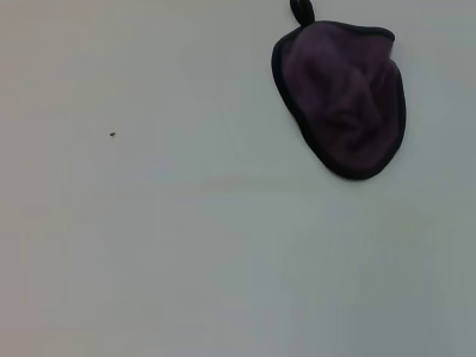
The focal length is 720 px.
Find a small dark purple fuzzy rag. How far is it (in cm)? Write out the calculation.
Location: (335, 74)
Edge pixels: (272, 69), (404, 114)
Size in the image = sqrt((404 - 272)^2 + (114 - 69)^2) = 139 px
Physical size ≈ 12.1 cm
Depth = focal length * physical size / size in the image = 720 * 12.1 / 139 = 62.7 cm
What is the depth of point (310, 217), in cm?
55.7
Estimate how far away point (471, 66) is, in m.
0.652
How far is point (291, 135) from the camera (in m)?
0.598
